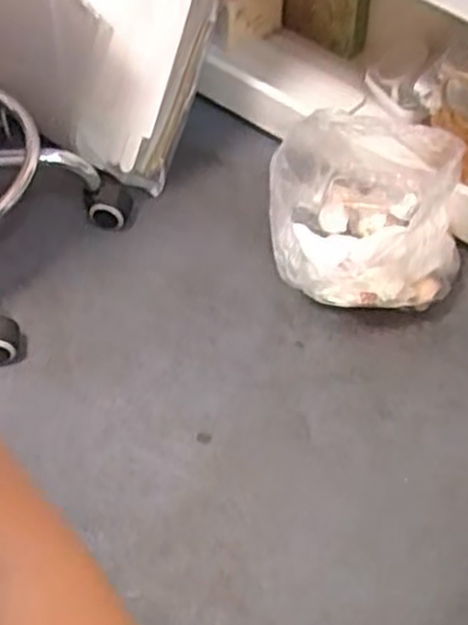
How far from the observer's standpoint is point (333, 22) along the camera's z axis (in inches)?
51.40

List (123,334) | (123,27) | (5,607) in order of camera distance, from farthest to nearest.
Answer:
(123,27)
(123,334)
(5,607)

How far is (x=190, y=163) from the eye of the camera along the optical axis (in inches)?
48.00

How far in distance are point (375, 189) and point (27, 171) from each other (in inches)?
18.26

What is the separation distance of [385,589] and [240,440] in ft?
0.774

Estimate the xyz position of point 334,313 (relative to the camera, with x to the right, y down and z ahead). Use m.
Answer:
(0.132, 0.002, 1.034)

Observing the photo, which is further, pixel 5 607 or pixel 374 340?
pixel 374 340

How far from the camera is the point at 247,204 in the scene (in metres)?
1.136

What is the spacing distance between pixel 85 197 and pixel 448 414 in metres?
0.572

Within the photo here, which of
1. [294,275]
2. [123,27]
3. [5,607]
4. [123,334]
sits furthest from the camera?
[123,27]

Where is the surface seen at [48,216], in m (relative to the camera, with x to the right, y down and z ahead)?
(-0.288, -0.148, 1.233)

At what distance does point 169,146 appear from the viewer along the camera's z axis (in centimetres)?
117.8

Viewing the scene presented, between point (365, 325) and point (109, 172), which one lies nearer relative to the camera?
point (365, 325)

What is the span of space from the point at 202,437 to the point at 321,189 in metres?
0.388

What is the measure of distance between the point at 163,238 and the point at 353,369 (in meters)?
0.344

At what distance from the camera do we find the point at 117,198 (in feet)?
3.777

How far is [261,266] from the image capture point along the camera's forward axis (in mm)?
1072

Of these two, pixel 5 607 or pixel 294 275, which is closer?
pixel 5 607

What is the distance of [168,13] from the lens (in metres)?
1.078

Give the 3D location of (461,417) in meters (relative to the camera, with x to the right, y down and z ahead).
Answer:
(0.279, 0.129, 0.963)

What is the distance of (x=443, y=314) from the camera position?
102.6 centimetres

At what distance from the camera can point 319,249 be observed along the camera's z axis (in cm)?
104.3

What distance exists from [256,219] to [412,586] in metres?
0.527
